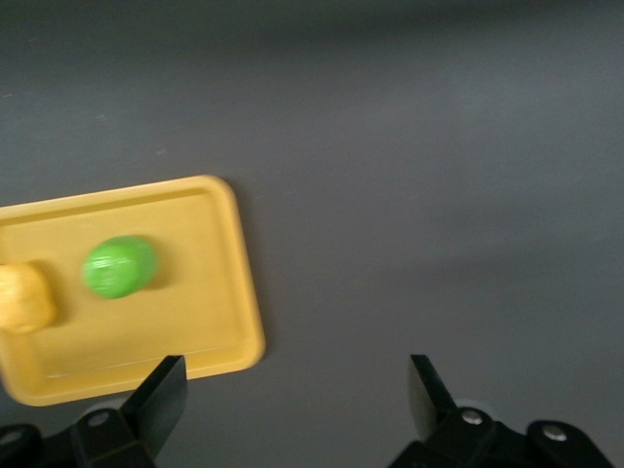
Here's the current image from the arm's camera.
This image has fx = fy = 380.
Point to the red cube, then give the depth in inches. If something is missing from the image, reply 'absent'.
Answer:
absent
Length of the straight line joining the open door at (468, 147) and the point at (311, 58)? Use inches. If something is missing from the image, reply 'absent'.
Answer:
absent
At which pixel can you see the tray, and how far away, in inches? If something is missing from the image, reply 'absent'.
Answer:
(245, 292), 19.7 inches
